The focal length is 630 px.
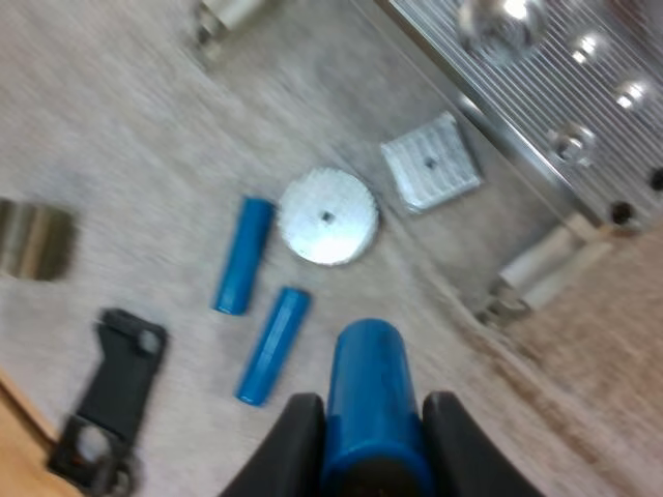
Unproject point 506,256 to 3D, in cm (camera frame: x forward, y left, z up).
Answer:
(32.9, -8.7, 0.2)

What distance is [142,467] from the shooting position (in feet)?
1.122

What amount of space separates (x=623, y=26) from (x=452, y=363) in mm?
177

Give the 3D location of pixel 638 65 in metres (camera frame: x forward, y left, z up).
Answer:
(0.277, -0.131, 0.085)

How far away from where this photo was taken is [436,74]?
0.302 metres

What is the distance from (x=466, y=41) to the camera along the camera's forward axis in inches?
11.20

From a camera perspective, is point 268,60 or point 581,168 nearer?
point 581,168

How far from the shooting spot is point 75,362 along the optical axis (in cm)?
35.6

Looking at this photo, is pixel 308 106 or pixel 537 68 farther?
pixel 308 106

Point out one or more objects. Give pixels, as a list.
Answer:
- blue cylinder (368, 399)

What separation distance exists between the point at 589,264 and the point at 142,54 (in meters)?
0.269

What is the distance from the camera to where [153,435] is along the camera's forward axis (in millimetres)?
345

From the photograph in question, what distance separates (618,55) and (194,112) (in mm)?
218

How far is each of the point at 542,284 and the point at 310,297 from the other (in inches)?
4.68

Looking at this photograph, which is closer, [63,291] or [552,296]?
[552,296]

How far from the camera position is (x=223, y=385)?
34.2 centimetres

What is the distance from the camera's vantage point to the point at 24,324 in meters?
0.363

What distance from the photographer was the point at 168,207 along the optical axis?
1.161 feet
